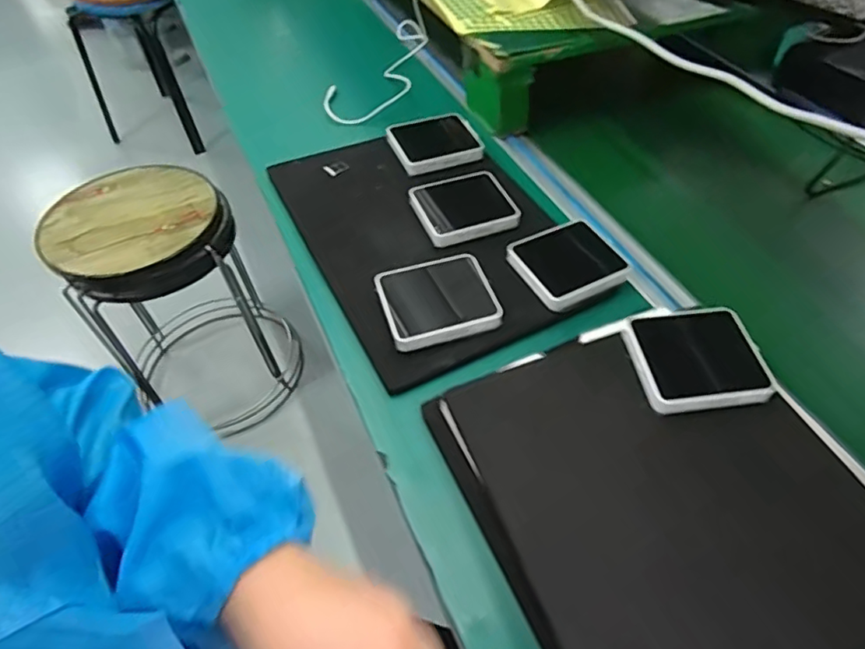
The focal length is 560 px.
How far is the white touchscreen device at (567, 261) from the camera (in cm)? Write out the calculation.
Edge pixels: (527, 285), (608, 243)
Actual size ≈ 9.2 cm
Apparent size = √((608 − 527)² + (285 − 243)²) = 91 px
Depth = focal length × actual size ÷ apparent size = 560 × 9.2 ÷ 91 = 56.6 cm
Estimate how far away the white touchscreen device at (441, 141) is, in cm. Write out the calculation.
Edge pixels: (394, 153), (476, 134)
Actual size ≈ 10.4 cm
Apparent size = √((476 − 394)² + (153 − 134)²) = 84 px
Depth = focal length × actual size ÷ apparent size = 560 × 10.4 ÷ 84 = 69.3 cm
